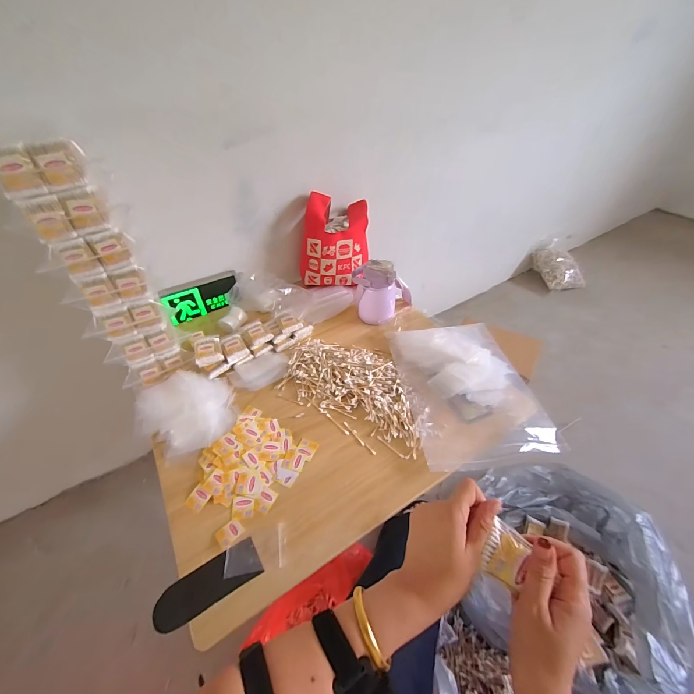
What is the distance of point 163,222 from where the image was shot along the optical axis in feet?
2.762

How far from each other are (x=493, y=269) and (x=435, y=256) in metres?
0.386

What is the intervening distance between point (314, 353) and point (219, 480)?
352 millimetres

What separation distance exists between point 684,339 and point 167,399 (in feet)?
5.296

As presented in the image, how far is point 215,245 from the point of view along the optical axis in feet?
3.099

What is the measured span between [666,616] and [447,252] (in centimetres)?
148.6

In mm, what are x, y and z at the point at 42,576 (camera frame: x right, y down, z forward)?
(-897, 676, 960)

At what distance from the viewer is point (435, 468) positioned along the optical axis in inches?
24.43

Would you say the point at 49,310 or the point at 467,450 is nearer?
the point at 467,450

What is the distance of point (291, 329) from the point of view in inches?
34.71

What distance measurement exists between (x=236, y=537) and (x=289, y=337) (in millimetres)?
479

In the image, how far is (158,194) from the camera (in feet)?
2.623

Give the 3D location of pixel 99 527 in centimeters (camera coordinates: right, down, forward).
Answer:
(-77.8, 56.6, 102.2)

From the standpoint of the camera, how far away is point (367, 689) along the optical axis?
0.943ft

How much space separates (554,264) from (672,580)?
5.171ft

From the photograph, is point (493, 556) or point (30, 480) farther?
point (30, 480)

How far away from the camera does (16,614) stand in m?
0.909

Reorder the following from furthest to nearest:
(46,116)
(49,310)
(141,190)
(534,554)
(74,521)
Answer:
(74,521) > (49,310) > (141,190) > (46,116) > (534,554)

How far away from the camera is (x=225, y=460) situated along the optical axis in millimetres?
653

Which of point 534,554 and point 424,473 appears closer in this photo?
point 534,554

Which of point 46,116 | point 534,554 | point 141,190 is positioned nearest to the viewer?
point 534,554

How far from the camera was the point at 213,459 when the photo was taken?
65.5cm

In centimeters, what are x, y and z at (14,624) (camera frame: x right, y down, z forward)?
(-91.8, 76.5, 89.8)
